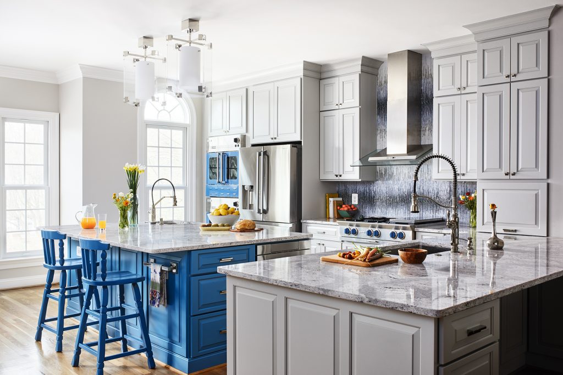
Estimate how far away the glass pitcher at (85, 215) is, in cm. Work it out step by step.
Edges: (86, 204), (86, 229)
Real span: about 23.5 cm
Apparent span = 229 - 204 = 25 px
Focal length: about 490 px
Depth = focal length * real span / apparent span = 490 * 23.5 / 25 = 460.6 cm
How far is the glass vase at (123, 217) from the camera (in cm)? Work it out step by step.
Edges: (123, 209), (123, 228)
Real span: about 18.7 cm
Apparent span = 228 - 209 = 19 px
Depth = focal length * real span / apparent span = 490 * 18.7 / 19 = 482.3 cm
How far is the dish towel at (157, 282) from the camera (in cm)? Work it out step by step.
Edges: (158, 263), (157, 307)
Real span: about 31.4 cm
Apparent span = sqrt((158 - 157)^2 + (307 - 263)^2) = 44 px
Depth = focal length * real span / apparent span = 490 * 31.4 / 44 = 349.7 cm
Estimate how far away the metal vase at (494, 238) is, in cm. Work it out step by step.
Edges: (491, 210), (500, 250)
Real span: about 25.4 cm
Apparent span = sqrt((500 - 491)^2 + (250 - 210)^2) = 41 px
Depth = focal length * real span / apparent span = 490 * 25.4 / 41 = 303.6 cm
